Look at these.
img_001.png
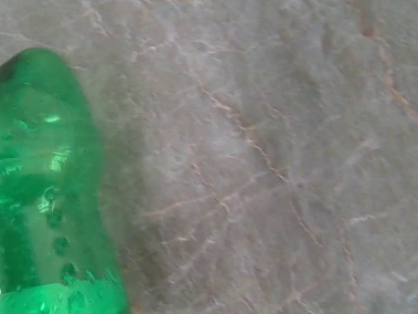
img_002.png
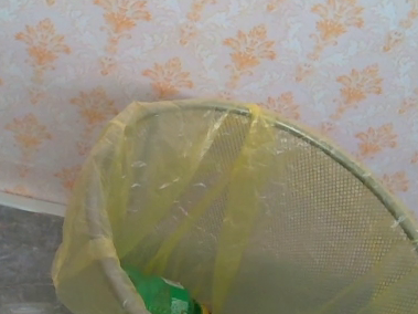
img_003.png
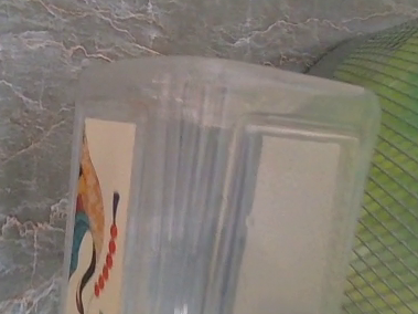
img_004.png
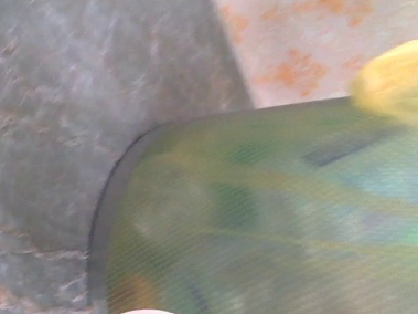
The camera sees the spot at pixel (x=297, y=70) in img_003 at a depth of 17.8 centimeters.
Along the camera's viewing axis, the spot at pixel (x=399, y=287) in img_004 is 17.4 centimeters out.
